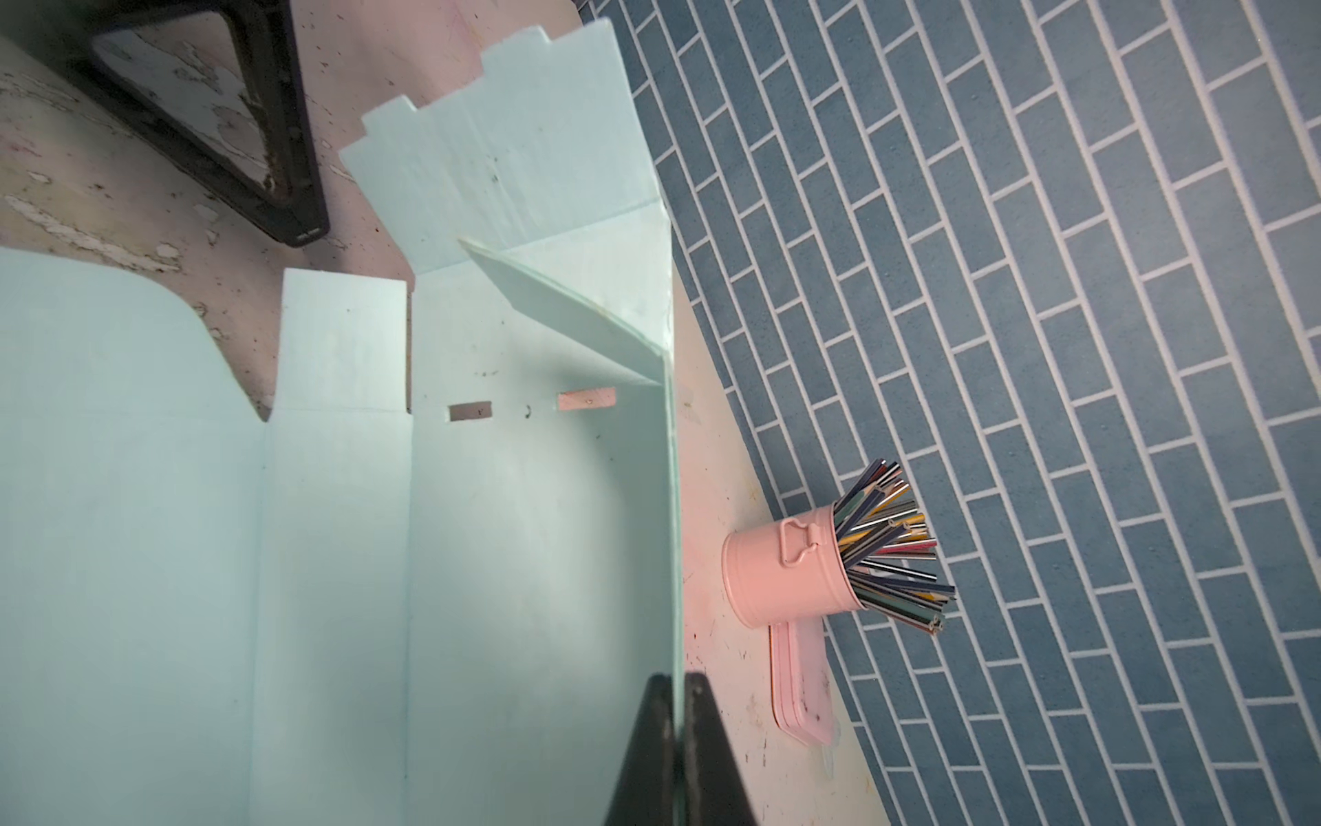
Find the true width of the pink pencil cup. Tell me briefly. Around 11.2 cm across.
